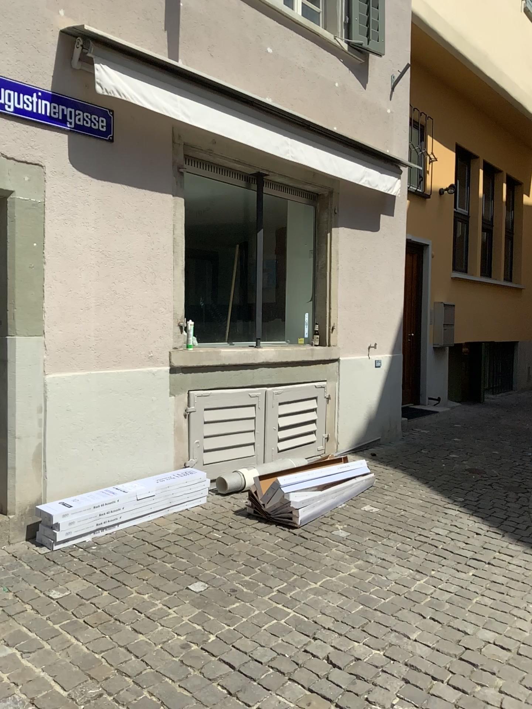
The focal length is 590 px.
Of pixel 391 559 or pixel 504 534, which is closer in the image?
pixel 391 559

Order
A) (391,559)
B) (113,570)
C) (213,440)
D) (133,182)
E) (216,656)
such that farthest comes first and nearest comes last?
(213,440)
(133,182)
(391,559)
(113,570)
(216,656)

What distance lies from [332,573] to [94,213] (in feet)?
8.80

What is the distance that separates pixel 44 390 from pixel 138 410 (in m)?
0.73

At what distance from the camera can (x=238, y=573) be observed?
128 inches

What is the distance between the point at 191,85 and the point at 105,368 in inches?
82.4

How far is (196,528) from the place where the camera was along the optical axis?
153 inches

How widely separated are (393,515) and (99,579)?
2.11 m

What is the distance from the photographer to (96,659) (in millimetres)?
2451

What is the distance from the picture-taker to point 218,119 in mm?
4305

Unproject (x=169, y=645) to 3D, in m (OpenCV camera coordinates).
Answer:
(-0.42, 1.27, 2.56)

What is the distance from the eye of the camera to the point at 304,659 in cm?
252

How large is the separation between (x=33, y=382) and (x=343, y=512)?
2.31m

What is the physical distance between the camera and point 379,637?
2711 millimetres

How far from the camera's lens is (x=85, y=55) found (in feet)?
12.3

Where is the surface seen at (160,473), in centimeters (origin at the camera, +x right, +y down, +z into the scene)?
(-78, 89, 434)

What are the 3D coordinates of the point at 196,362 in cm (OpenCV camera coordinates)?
(-55, 8, 462)

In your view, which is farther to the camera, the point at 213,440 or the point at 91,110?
the point at 213,440

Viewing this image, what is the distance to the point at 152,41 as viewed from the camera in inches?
163

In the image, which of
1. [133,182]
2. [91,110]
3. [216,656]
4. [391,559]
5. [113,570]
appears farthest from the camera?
[133,182]

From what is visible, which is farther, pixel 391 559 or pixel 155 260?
pixel 155 260

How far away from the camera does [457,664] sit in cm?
253

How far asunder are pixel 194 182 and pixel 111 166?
0.96m
